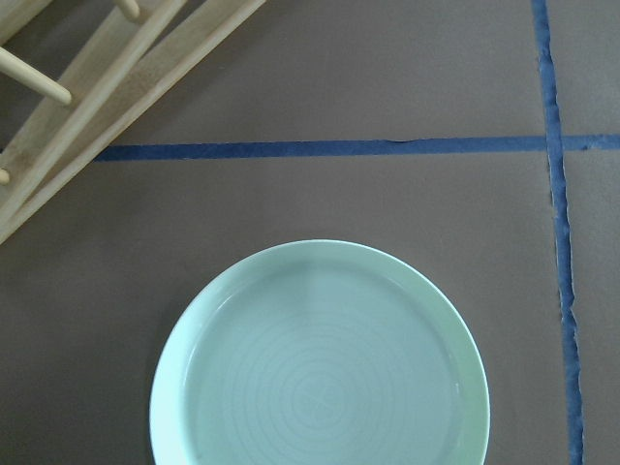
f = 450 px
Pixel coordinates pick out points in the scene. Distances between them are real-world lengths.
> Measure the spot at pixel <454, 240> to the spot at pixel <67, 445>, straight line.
About 260 mm.
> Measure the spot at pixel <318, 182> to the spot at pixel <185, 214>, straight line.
About 84 mm.
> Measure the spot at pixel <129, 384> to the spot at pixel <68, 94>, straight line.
About 165 mm.
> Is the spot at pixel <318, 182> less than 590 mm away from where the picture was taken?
Yes.
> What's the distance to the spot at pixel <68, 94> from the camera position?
About 232 mm.
